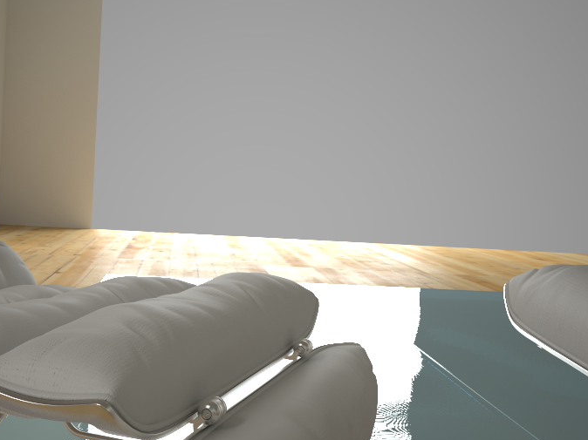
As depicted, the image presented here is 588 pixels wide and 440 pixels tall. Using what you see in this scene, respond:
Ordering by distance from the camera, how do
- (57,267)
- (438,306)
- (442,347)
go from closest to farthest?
1. (442,347)
2. (438,306)
3. (57,267)

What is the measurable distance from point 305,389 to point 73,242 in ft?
14.7

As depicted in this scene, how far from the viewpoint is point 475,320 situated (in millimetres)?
3067

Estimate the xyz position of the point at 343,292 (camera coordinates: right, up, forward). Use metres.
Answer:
(0.23, -0.33, 3.59)

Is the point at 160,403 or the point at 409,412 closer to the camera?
the point at 160,403

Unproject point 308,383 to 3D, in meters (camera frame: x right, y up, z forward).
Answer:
(0.02, -0.17, 0.83)

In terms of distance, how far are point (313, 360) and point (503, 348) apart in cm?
177

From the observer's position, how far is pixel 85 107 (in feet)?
20.1

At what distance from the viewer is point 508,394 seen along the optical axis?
1.99 metres

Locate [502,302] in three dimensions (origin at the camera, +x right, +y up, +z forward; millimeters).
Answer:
(947, -378, 3583)

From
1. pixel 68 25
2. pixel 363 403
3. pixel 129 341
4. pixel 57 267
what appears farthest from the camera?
pixel 68 25

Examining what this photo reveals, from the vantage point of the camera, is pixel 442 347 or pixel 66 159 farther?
pixel 66 159

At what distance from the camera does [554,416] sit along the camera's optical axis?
1828 millimetres

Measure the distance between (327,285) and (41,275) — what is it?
1.35 meters

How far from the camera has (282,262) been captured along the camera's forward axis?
4.64 metres

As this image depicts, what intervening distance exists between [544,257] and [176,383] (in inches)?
234

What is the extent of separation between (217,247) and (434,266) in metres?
1.48

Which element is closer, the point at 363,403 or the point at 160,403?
the point at 160,403

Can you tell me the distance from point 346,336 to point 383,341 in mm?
124

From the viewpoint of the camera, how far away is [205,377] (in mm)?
688

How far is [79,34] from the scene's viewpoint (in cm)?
610

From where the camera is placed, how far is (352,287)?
149 inches

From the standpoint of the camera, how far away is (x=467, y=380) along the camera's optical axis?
82.9 inches
